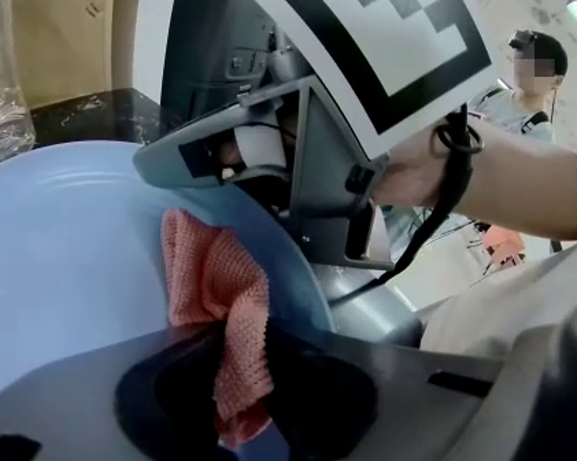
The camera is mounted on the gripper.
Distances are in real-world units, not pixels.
Q1. The point at (315, 135) from the point at (66, 87), distance?
A1. About 334 millimeters.

Q2. Which is nearer in depth, the point at (315, 135) or the point at (167, 136)?
A2. The point at (315, 135).

Q3. Compute the depth of the point at (377, 323) in camera coordinates.
A3. About 183 millimeters.

